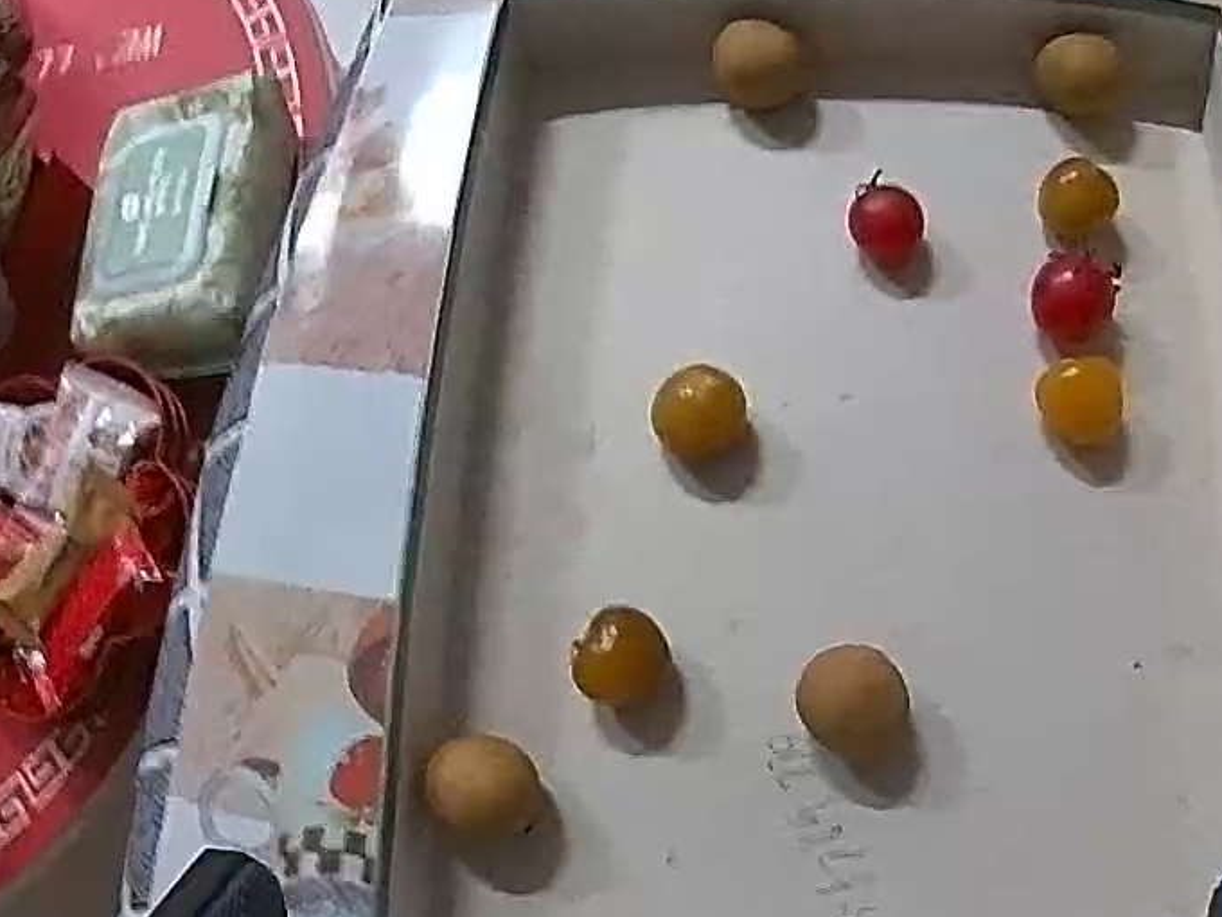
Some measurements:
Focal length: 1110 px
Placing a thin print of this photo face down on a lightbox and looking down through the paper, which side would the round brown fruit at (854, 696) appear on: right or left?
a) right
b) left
b) left
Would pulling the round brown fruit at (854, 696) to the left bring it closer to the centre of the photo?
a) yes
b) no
a) yes
